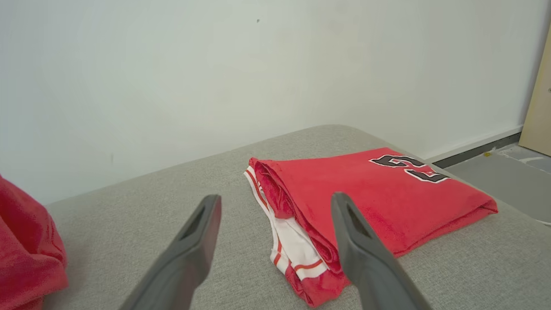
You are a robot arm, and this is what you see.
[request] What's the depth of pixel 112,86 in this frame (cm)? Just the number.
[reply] 57.0
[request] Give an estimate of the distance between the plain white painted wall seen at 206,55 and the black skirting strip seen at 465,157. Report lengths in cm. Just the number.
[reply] 83.1
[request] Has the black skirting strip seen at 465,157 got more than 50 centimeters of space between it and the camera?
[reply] Yes.
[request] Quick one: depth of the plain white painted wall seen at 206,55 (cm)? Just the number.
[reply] 60.1
